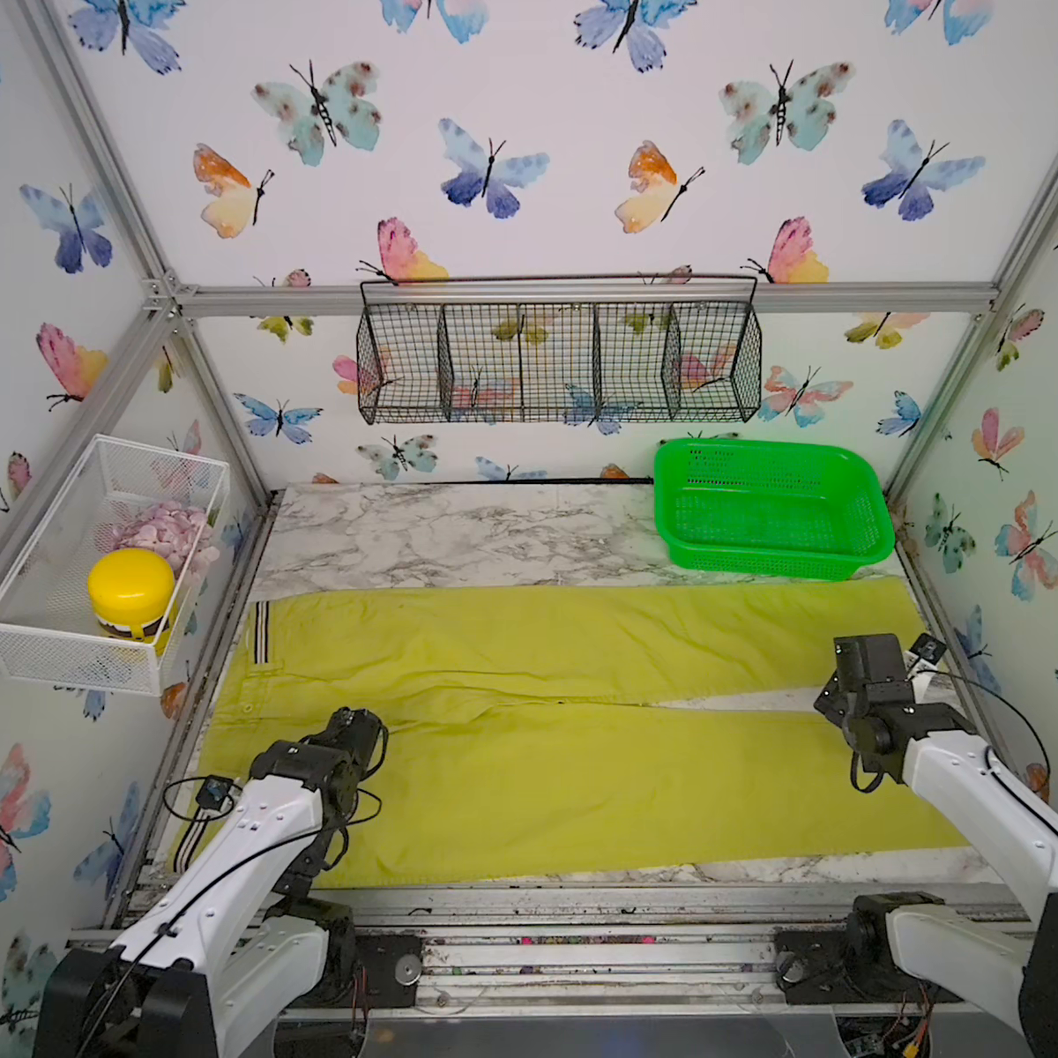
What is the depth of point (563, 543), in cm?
116.8
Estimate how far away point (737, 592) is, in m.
1.100
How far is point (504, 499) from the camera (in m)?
1.235
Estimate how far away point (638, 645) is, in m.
1.023
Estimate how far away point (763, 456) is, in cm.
117.1
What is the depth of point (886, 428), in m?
1.165
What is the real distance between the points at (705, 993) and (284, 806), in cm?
52.2
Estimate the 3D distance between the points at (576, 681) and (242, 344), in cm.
73.1
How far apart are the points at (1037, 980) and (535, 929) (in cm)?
50.7
